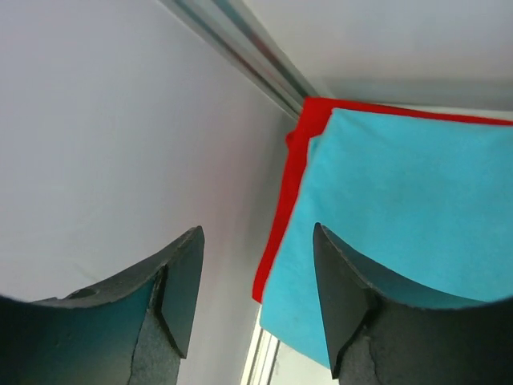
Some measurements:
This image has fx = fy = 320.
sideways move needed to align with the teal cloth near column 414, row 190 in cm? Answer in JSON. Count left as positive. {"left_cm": -12.2}
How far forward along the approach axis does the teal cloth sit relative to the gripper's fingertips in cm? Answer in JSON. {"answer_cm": 7.7}
